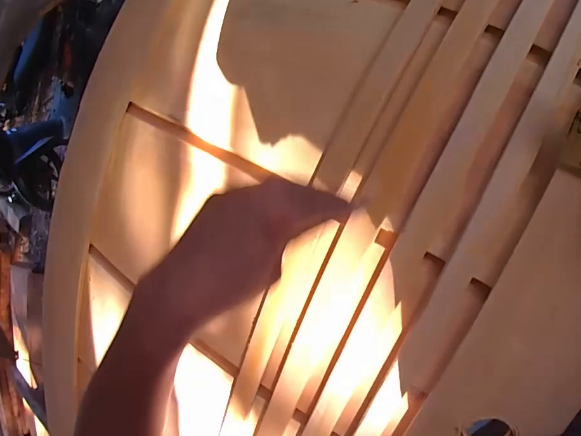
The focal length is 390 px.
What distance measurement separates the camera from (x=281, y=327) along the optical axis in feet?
1.283

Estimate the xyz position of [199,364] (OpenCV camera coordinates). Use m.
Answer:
(-0.119, 0.172, 0.451)

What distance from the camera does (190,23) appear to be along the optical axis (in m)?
0.471

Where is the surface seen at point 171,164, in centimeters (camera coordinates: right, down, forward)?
(-15.0, -6.9, 47.2)

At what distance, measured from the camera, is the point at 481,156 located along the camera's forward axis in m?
0.303

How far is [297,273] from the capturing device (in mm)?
381

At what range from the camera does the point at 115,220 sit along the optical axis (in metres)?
0.525

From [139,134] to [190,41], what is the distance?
0.137 m

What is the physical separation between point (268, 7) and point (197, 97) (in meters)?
0.133

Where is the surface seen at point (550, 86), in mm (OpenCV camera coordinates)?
(209, -124, 268)

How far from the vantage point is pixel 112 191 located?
1.729ft

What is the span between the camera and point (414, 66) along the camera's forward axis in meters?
0.328

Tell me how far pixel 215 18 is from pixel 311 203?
1.094 ft

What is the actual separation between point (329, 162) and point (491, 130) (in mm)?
150

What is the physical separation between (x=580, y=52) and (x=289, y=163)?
0.969 feet

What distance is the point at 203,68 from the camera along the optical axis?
45.1 cm

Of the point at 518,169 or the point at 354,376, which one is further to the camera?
the point at 354,376

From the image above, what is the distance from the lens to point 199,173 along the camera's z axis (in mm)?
447

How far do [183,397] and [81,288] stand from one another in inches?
10.18
